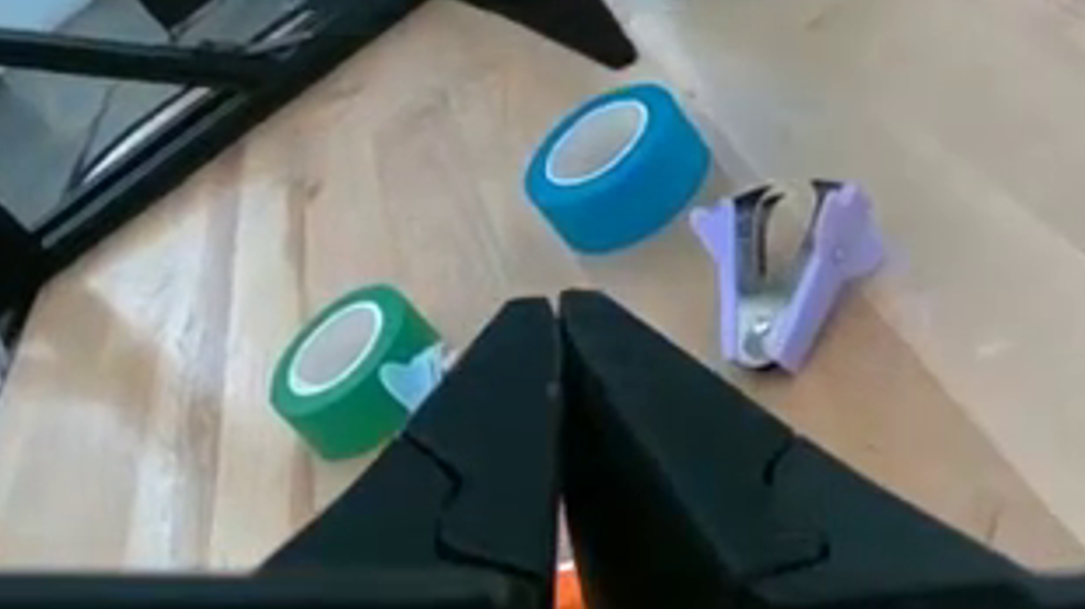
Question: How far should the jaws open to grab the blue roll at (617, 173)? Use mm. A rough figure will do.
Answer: 58 mm.

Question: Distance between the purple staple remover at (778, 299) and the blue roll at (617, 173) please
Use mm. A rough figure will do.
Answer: 89 mm.

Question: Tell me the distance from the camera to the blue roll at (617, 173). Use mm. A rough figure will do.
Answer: 384 mm.

